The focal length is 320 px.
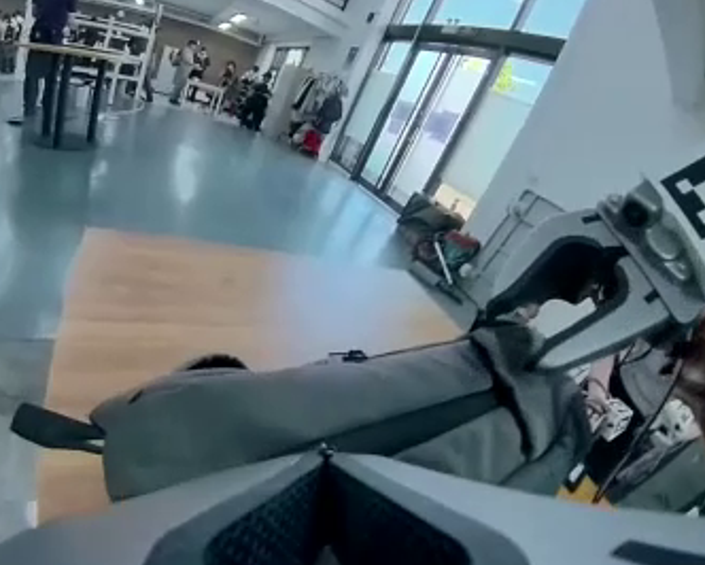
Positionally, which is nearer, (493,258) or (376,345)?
(376,345)

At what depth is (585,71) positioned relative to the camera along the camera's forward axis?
7.827 ft

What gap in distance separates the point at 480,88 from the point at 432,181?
1.35 meters

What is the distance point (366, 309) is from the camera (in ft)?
2.66

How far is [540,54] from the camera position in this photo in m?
2.96

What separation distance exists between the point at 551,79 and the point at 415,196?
6.188 feet

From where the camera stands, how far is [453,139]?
3906mm

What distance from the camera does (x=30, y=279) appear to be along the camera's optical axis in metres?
0.96

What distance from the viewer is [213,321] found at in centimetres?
53.3

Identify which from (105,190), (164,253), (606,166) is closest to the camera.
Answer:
(164,253)

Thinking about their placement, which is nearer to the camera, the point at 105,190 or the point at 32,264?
the point at 32,264

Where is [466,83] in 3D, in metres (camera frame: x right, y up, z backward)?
(1.527, 2.615, -3.803)

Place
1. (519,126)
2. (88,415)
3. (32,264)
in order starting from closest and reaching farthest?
(88,415), (32,264), (519,126)

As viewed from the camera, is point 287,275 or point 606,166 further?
point 606,166

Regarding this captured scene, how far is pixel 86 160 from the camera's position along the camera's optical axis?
1973 millimetres

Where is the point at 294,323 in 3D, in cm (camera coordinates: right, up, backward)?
(-11.7, -8.3, -63.1)

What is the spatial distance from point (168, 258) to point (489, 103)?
13.800 feet

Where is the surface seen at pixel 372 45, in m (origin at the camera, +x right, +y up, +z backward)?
(0.423, 4.167, -4.967)

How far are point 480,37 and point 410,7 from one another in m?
1.85

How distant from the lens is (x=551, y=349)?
188mm

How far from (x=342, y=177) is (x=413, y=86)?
178.8 cm

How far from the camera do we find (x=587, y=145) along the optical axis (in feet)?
7.99

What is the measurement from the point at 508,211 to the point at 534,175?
1.385 feet
